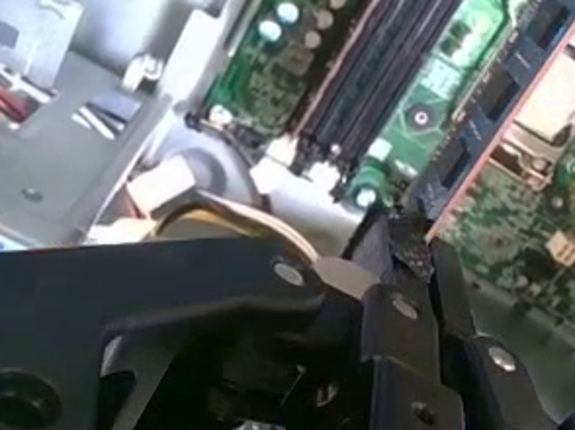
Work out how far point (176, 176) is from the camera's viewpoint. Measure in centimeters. Maybe 32.5cm.
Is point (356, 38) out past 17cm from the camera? Yes
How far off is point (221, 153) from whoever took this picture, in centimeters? Close to 35.5cm.
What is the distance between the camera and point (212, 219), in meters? Depth: 0.357m.
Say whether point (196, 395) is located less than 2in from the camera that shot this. No
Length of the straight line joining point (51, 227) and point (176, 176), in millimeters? About 111mm.
